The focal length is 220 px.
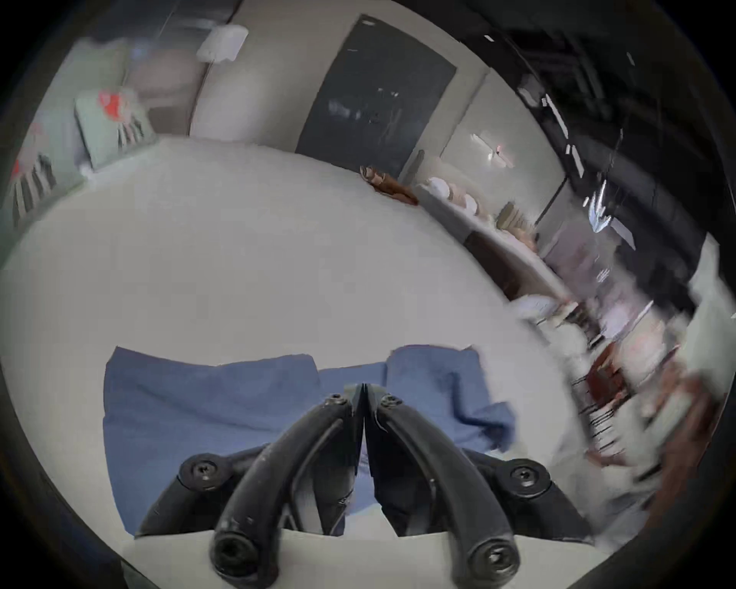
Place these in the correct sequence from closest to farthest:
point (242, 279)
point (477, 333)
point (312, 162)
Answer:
point (242, 279)
point (477, 333)
point (312, 162)

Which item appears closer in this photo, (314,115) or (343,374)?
(343,374)

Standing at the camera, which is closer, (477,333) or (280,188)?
(477,333)

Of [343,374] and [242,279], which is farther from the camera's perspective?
[242,279]

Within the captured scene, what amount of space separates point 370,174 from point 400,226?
0.59 metres

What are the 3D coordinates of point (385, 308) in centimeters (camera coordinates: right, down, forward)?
(2.7, 2.2, 34.4)

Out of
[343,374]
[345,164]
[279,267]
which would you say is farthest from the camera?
[345,164]

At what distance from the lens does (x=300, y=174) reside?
0.70 meters

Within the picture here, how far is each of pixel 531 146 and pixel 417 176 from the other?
8.890ft

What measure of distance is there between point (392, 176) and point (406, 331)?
9.946ft

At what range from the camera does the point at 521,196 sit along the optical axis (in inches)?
138.56

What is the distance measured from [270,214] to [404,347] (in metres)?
0.36

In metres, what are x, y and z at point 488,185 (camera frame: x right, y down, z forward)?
(2.125, -1.945, 3.194)

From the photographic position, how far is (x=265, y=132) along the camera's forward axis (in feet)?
6.10

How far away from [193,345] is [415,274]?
428 mm

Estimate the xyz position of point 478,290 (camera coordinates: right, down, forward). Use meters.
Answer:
(0.335, -0.010, 0.610)

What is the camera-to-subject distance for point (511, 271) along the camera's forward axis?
1.44 m

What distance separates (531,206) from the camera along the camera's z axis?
12.404 ft

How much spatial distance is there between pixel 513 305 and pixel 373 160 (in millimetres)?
2407

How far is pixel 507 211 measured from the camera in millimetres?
3645

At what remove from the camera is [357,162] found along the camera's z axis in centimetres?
251.7

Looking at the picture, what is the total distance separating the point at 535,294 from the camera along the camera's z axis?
163.5 cm

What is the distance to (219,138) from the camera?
167.4 centimetres
